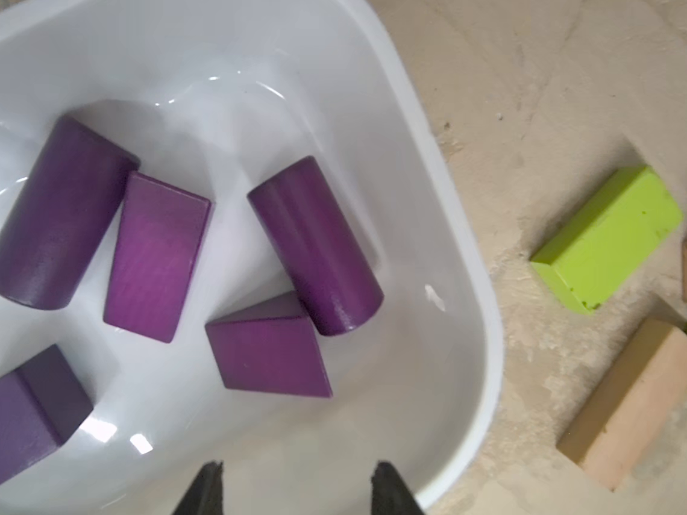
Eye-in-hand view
If I'm the end effector, what's the offset to the green cube at (630, 215) from my fingertips?
14.3 cm to the right, 2.2 cm up, 10.0 cm forward
Would the purple brick at (164, 212) remain out ahead of the end effector after it moves 4.3 cm forward? Yes or no?
yes
how much distance between gripper fingers and the purple cube at (15, 421)
about 10.5 cm
Along the gripper frame's vertical axis, how far is the purple brick at (164, 212) from where the gripper points?
3.5 cm up
sideways move needed to align with the purple brick at (164, 212)?
4.8 cm to the left
